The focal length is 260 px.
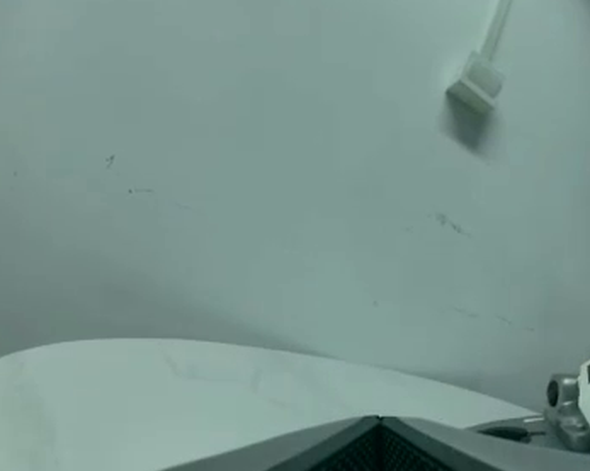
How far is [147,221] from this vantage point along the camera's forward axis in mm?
415

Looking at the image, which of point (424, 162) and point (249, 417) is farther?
point (424, 162)

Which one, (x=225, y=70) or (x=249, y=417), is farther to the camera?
(x=225, y=70)

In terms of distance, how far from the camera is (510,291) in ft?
1.385

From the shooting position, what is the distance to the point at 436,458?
5.1 cm

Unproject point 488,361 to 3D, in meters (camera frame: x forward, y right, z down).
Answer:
(0.434, 0.443, 0.288)

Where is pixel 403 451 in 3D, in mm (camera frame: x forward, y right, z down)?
(67, 36, 79)

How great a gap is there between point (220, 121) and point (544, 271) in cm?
73.8

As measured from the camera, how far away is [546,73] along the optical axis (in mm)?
384

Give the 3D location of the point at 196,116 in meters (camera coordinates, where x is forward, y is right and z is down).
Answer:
(0.406, -0.157, -0.185)

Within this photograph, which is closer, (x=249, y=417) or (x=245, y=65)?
(x=249, y=417)

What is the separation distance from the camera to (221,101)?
1.325 feet

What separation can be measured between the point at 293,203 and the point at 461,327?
16.29 inches

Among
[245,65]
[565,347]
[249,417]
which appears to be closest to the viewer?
[249,417]

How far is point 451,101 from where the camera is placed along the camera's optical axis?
15.64 inches

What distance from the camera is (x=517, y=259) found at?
41.7 centimetres

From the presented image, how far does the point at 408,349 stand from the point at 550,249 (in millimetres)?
432

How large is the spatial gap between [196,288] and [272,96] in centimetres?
32.1

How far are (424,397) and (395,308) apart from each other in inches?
6.89

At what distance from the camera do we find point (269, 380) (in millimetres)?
327

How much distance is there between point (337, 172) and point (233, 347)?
1.047 ft

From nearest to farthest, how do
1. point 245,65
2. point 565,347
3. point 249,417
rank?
point 249,417
point 245,65
point 565,347

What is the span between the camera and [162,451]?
179 millimetres
